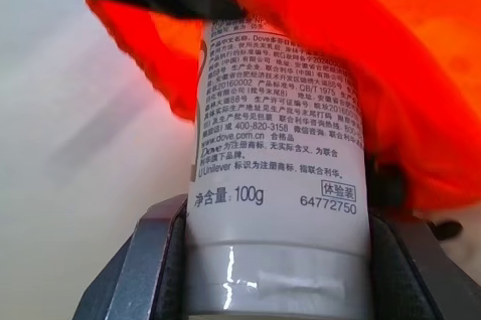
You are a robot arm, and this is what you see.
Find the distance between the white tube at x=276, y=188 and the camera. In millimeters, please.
75

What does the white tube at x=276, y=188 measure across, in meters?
0.037

